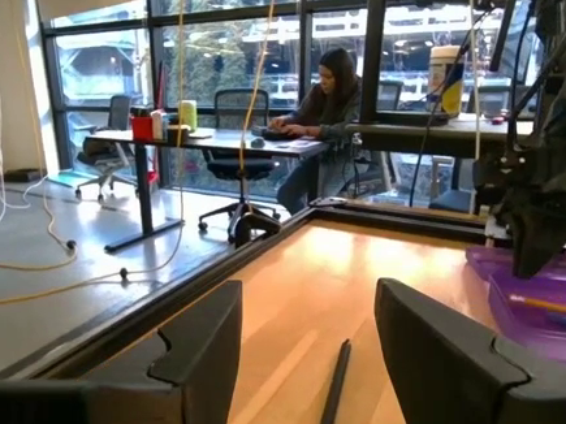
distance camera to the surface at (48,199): 344.2 cm
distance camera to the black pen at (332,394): 35.5 cm
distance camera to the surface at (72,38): 348.6 cm
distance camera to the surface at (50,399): 3.4 cm
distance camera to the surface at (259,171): 227.0 cm
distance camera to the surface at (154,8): 312.6 cm
